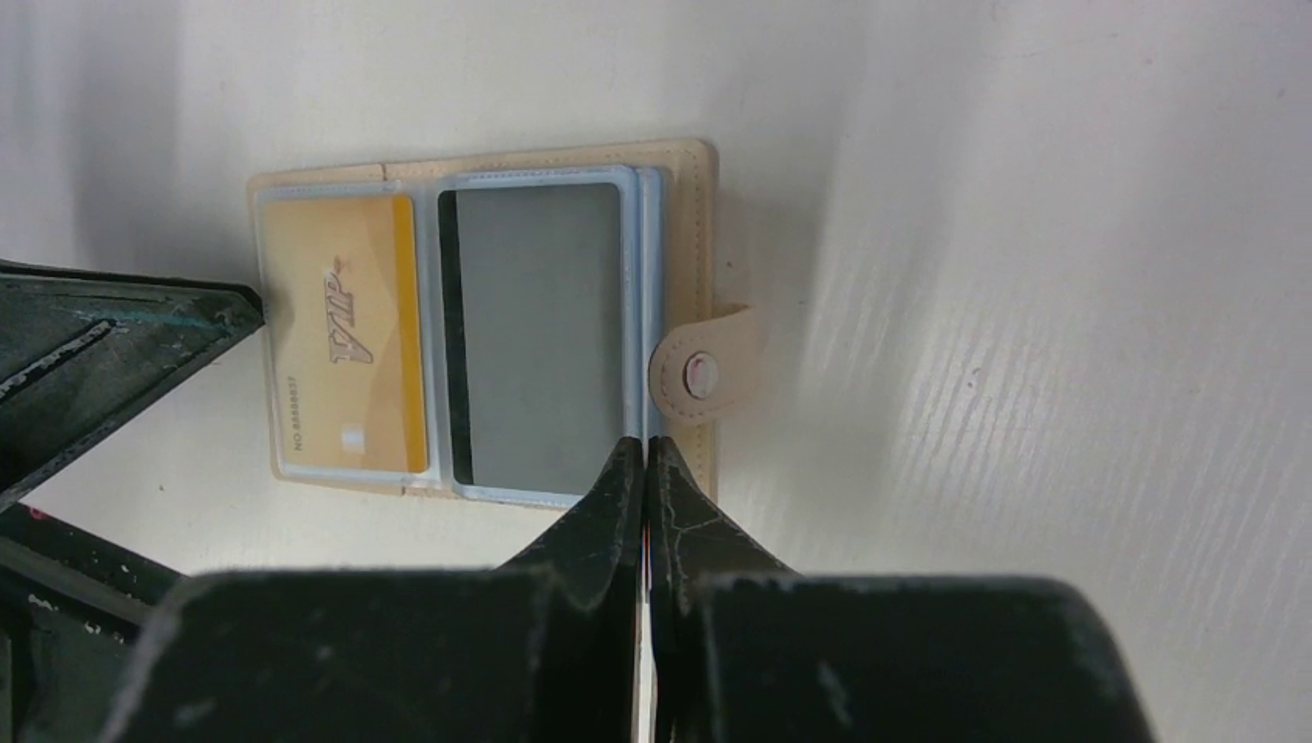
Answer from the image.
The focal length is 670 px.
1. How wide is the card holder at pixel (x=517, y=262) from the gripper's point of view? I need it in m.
0.102
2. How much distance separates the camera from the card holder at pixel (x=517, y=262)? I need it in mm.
187
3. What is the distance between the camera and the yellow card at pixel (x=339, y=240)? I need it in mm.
208
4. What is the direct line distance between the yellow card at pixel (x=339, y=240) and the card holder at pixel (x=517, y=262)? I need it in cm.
6.4
